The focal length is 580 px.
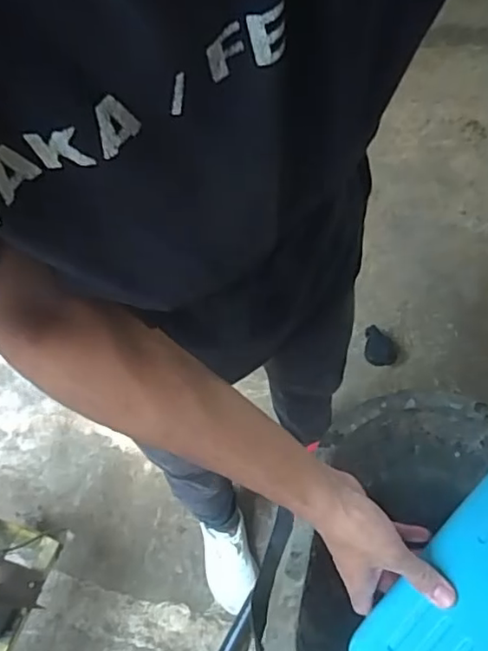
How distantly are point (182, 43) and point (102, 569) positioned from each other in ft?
4.57

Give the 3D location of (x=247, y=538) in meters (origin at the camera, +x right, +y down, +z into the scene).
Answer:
(0.008, 0.508, 1.331)

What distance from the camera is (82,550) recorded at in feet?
4.68

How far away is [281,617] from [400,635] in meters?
0.13

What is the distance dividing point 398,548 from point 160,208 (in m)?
0.32

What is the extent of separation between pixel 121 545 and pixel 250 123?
52.86 inches

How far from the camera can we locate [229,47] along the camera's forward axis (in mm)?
262

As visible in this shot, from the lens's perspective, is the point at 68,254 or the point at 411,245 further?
the point at 411,245

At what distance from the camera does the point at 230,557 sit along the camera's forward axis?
4.239 feet

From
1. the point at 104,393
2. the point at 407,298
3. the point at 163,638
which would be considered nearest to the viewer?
the point at 104,393

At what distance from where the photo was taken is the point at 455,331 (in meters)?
1.63

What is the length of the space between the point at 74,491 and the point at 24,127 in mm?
1408

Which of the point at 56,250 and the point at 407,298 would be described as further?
the point at 407,298

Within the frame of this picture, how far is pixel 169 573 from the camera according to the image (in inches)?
54.24

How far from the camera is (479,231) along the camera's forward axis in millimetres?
1796

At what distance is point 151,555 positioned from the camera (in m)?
1.41

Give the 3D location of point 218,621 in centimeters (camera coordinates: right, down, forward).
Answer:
(-6.1, 69.8, 129.3)

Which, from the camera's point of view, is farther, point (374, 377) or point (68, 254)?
point (374, 377)

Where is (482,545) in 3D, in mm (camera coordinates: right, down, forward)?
(202, 186, 458)

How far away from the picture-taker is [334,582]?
0.59m

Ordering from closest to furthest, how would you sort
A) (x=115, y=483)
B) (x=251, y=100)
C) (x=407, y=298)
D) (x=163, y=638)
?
(x=251, y=100) < (x=163, y=638) < (x=115, y=483) < (x=407, y=298)

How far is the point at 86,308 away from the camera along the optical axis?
0.41 m

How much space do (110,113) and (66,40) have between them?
0.03 meters
